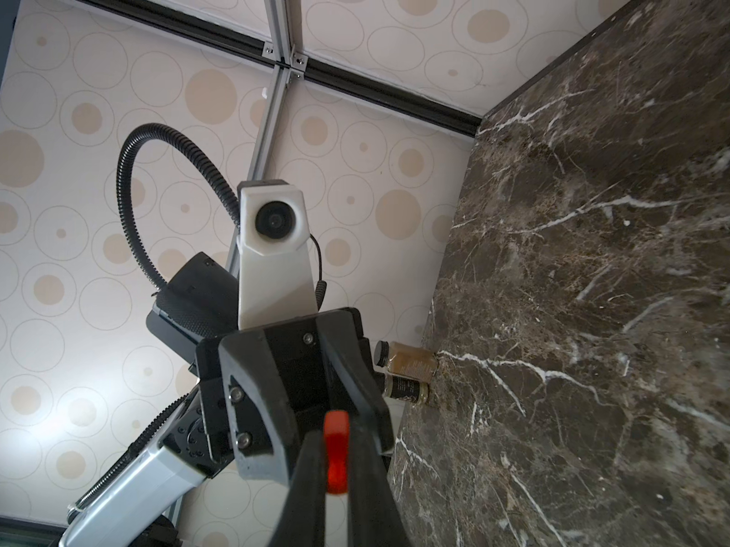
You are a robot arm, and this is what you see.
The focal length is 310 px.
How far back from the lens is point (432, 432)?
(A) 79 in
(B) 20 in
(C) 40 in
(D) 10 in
B
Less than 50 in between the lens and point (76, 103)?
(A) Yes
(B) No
A
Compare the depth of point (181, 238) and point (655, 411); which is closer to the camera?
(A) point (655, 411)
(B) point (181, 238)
A
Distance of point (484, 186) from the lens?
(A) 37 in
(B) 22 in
B
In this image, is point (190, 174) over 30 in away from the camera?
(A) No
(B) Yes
A
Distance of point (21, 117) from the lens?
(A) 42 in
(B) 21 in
B
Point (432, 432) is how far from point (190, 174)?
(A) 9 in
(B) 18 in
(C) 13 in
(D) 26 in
D
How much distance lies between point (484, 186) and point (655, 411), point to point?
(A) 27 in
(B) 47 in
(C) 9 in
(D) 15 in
D
